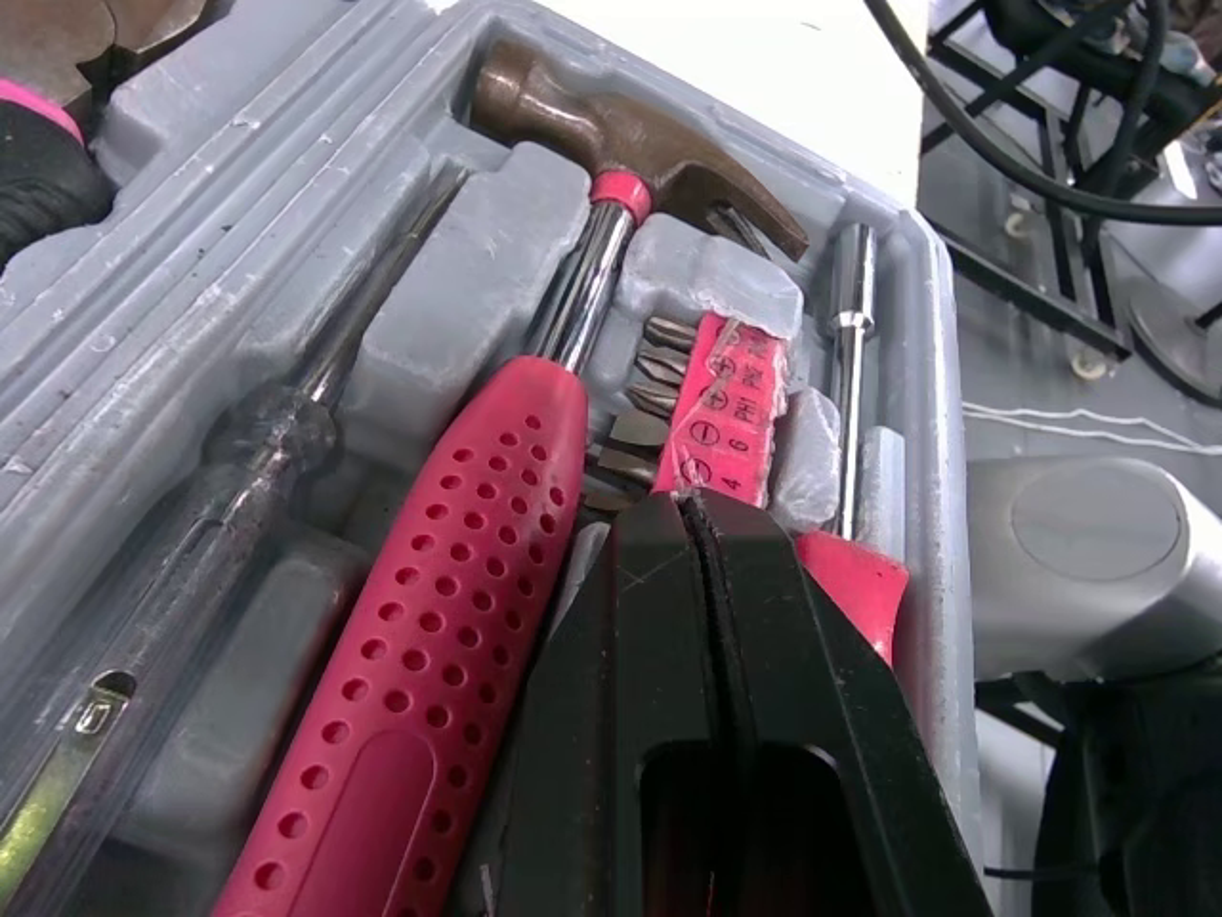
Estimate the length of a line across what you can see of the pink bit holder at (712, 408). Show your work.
Physical span ≈ 1.7 cm
Edges: (676, 401), (773, 421)
Apparent span = √((773 − 676)² + (421 − 401)²) = 99 px
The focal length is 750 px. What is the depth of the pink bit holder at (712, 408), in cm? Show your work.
Distance = focal length × physical span ÷ apparent span = 750 × 1.7 ÷ 99 = 12.9 cm
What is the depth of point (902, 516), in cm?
12.9
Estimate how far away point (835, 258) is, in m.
0.171
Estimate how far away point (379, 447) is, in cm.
11.1
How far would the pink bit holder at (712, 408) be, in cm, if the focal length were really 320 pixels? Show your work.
Distance = focal length × physical span ÷ apparent span = 320 × 1.7 ÷ 99 = 5.5 cm
